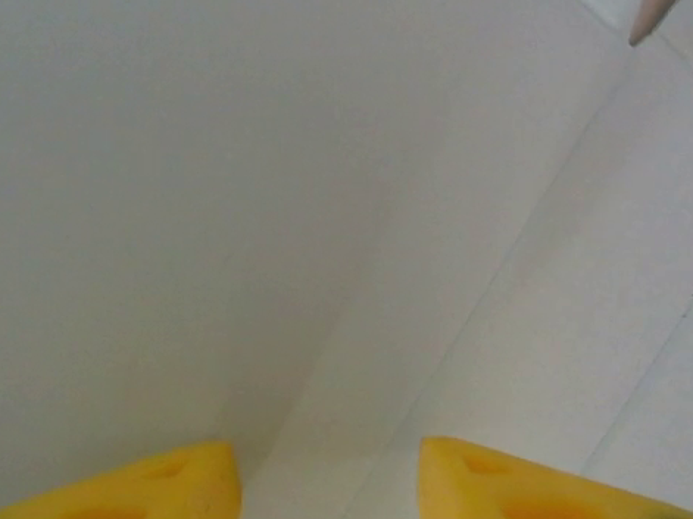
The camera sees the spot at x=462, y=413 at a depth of 9.9 centimetres.
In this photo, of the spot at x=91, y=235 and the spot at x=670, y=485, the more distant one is the spot at x=670, y=485.
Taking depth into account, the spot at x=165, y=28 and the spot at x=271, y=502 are 7.3 centimetres apart.
